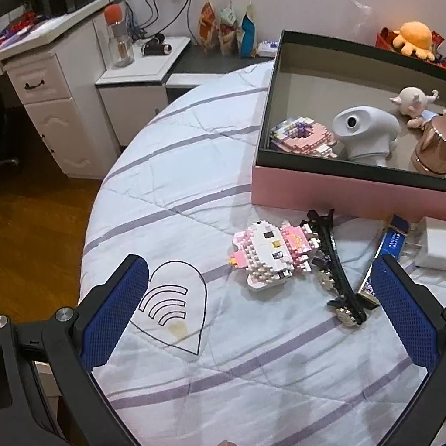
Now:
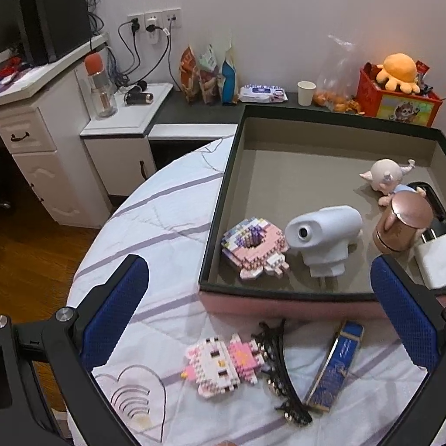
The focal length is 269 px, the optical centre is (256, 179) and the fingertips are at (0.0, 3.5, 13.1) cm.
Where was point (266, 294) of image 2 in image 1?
[322, 168]
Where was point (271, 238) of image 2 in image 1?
[318, 131]
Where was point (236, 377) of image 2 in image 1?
[291, 262]
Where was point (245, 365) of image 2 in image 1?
[300, 248]
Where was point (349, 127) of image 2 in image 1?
[377, 60]
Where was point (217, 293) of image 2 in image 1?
[272, 167]
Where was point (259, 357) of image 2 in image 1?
[313, 241]
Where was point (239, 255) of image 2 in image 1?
[289, 142]
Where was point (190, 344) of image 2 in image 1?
[235, 233]
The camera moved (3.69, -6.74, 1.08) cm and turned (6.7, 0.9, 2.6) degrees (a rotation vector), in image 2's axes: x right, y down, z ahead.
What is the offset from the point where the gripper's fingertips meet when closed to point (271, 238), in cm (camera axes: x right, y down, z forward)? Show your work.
Match in image 1: (318, 131)
Lens distortion: small
Without the rotation = (318, 131) rotated by (-6.7, -0.9, -2.6) degrees = (311, 160)
Parallax in y = 160 − 238 = -78 px
Pixels from centre = 160 − 179 = -19 px
Depth = (focal length × move down − pixels from centre × move ahead) / parallax = (269 × (-6.74) − (-19) × 1.08) / (-78) = (-1813.06 − (-20.52)) / (-78) = -1792.54 / (-78) = 23.0 cm
Right of the camera = (x − centre x) × depth / focal length = (271 − 256) × 23.0 / 269 = 1.3 cm
Down from the camera = (y − centre y) × depth / focal length = (238 − 179) × 23.0 / 269 = 5.0 cm
Offset = (right, down, depth) − fingertips = (1.3, 5.0, 23.0) − (0.0, 3.5, 13.1) = (1.3, 1.5, 9.9) cm
Between the fingers? no
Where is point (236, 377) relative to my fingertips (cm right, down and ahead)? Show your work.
Match in image 1: (291, 262)
Lens distortion: too large to triangulate
Depth ≈ 15.1 cm
Right of the camera ≈ -1.4 cm
Down from the camera ≈ 13.9 cm
Offset = (right, down, depth) − fingertips = (-1.4, 13.9, 15.1) − (0.0, 3.5, 13.1) = (-1.4, 10.4, 2.0) cm
Between the fingers? no
